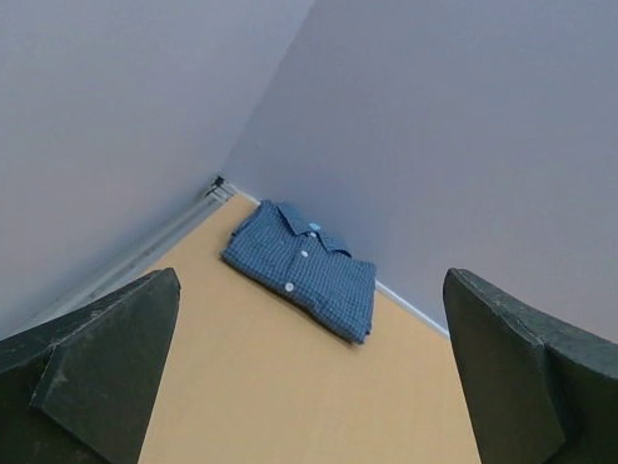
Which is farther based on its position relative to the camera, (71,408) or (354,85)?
(354,85)

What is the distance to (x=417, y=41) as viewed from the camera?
0.761 meters

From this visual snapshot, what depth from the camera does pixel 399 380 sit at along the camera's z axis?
0.781 m

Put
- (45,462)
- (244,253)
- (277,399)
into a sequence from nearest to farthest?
(45,462)
(277,399)
(244,253)

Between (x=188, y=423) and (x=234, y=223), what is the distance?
1.293 ft

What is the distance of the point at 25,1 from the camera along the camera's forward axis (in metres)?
0.267

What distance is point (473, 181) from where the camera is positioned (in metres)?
0.839

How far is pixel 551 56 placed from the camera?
0.713 metres

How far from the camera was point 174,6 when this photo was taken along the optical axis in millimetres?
407

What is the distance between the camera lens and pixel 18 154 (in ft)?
1.146

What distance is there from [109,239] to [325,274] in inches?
13.76

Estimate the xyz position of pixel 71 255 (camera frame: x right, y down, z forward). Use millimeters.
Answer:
(-262, 26, 551)

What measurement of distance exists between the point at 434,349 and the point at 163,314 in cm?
83.6

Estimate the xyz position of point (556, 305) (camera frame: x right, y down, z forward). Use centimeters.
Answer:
(46.5, 13.9, 90.0)

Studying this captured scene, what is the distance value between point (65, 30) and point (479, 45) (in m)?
0.617

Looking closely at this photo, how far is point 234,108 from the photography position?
0.764 meters

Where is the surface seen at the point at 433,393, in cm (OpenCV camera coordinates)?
(20.6, 26.7, 80.4)

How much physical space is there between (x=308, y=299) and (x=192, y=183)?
10.87 inches

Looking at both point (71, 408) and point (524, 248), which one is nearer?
point (71, 408)

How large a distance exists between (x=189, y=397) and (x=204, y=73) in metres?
0.370

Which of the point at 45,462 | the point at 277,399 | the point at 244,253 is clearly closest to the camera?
the point at 45,462

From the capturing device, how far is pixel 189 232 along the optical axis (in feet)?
2.552
